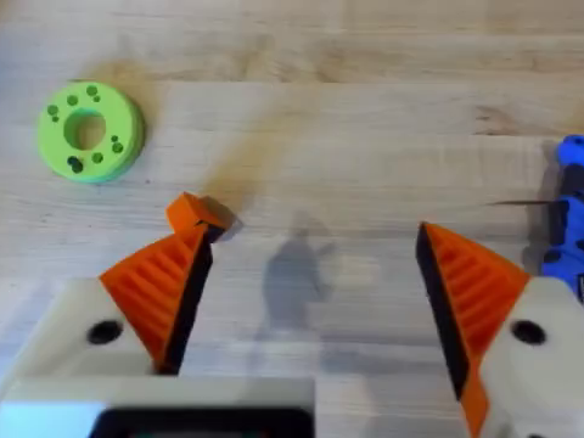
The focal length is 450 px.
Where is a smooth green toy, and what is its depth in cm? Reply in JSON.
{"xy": [85, 99], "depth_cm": 38.8}
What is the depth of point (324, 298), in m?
0.38
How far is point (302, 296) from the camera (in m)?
0.38
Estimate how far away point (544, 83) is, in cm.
39.3
